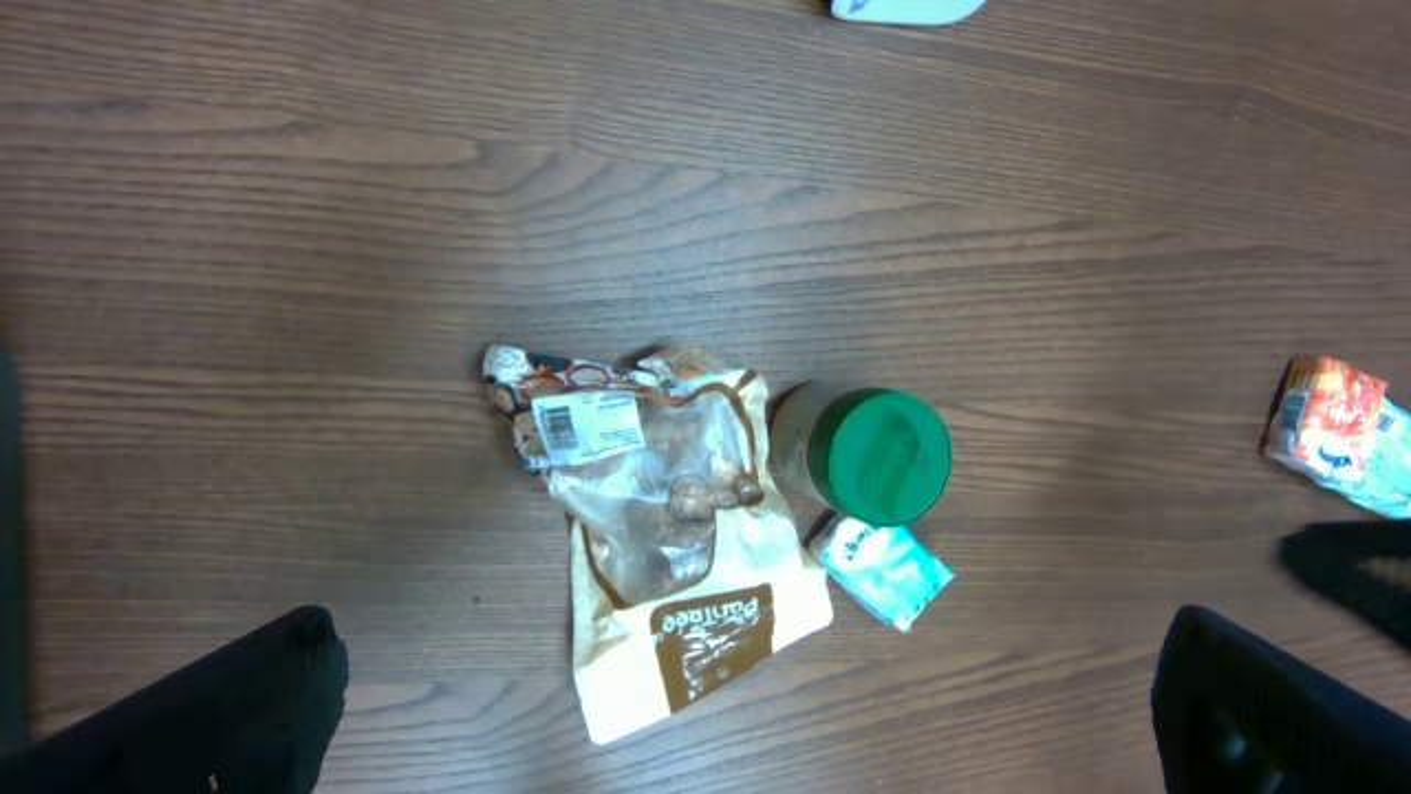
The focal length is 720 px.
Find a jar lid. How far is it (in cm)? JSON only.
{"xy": [878, 444], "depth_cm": 34.0}
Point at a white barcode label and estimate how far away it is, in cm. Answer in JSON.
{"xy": [589, 422], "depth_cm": 34.6}
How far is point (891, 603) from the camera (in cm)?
41.0
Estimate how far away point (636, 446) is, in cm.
35.6
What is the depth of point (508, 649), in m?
0.390
